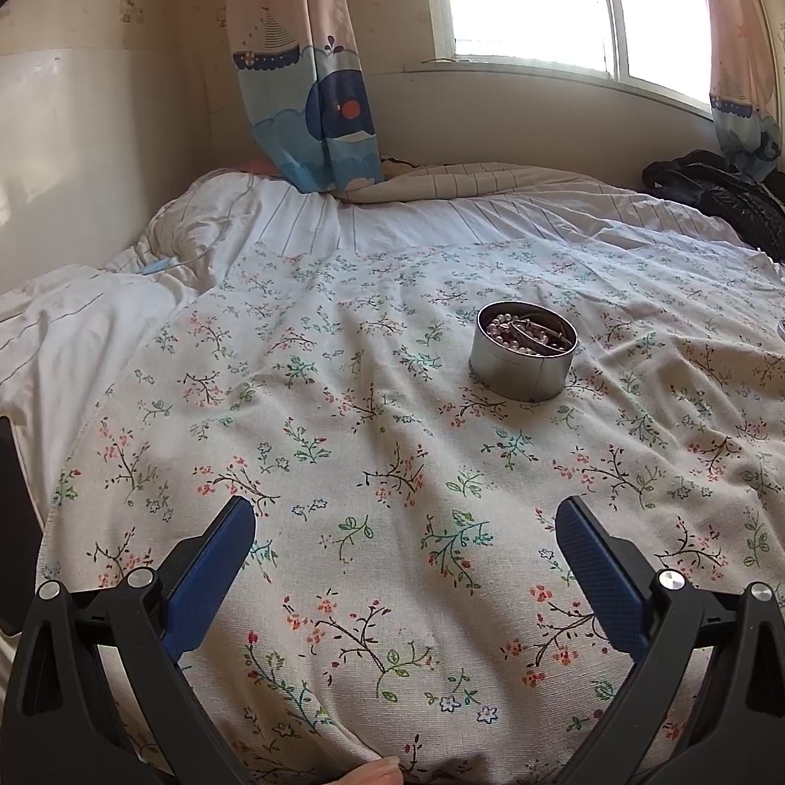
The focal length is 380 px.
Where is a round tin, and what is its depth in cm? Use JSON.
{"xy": [518, 376], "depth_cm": 31.3}
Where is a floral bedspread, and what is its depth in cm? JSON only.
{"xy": [407, 609], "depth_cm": 17.7}
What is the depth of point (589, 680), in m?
0.12
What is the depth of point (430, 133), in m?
0.95
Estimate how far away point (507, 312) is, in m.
0.37
